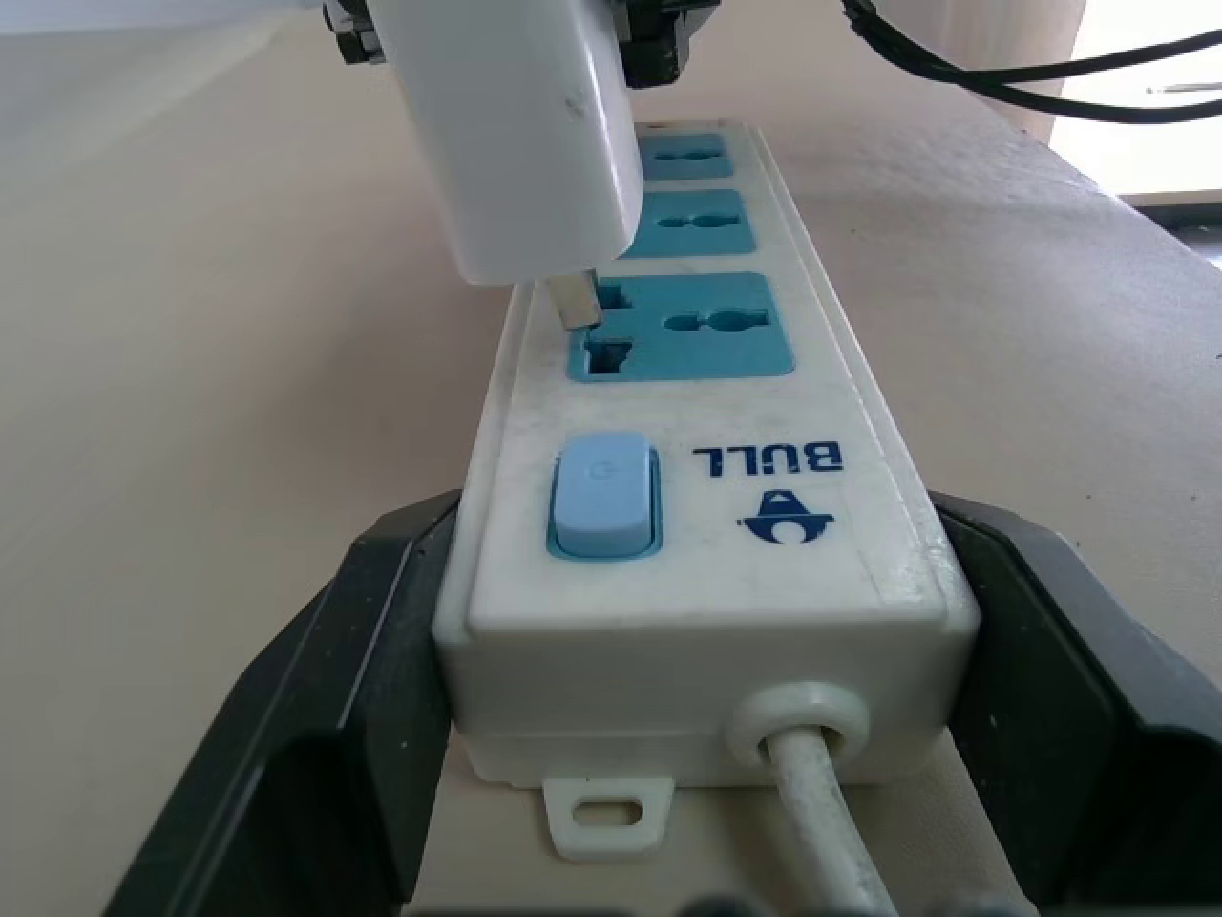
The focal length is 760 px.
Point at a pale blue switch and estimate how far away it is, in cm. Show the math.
Pixel: (606, 493)
Edges: (550, 496), (655, 496)
Span in the image = 655 - 550 = 105 px
True span ~ 1.2 cm
Depth = focal length * true span / span in the image = 760 * 1.2 / 105 = 8.7 cm
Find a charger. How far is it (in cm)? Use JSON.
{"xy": [512, 125], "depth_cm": 8.5}
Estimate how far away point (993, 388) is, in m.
0.167
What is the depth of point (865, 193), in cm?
25.3
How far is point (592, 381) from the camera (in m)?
0.112
